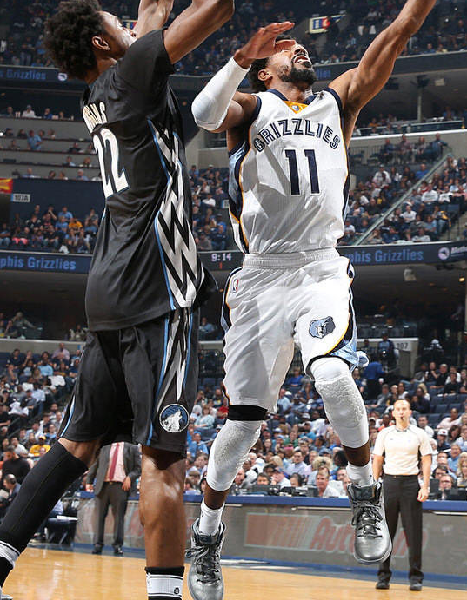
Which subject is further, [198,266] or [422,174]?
[422,174]

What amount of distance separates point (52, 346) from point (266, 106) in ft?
87.0

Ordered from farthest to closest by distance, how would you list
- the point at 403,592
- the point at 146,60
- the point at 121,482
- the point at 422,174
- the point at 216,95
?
1. the point at 422,174
2. the point at 121,482
3. the point at 403,592
4. the point at 216,95
5. the point at 146,60

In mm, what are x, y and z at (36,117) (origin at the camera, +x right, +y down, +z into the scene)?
(-7280, -6764, 37225)

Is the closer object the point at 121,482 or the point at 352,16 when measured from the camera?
the point at 121,482

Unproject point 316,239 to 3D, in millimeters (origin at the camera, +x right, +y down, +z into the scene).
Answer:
(394, -288, 4772)

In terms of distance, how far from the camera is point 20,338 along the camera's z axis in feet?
101

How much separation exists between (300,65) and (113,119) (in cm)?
169

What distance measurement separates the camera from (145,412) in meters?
3.35

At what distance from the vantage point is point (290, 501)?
574 inches

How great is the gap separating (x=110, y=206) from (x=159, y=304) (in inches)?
17.3

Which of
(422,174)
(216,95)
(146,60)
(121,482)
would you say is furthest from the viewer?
(422,174)

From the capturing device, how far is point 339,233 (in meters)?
4.90

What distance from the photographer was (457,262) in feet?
90.9

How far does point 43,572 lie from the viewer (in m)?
10.2

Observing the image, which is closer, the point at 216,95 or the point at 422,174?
the point at 216,95

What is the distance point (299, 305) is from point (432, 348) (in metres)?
20.9

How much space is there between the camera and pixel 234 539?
15478 mm

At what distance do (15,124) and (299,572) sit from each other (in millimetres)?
27886

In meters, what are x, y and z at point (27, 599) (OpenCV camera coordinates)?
(-1.51, 2.20, 7.41)

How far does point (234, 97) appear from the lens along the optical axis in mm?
4776

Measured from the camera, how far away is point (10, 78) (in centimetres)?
3654

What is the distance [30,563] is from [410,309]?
943 inches
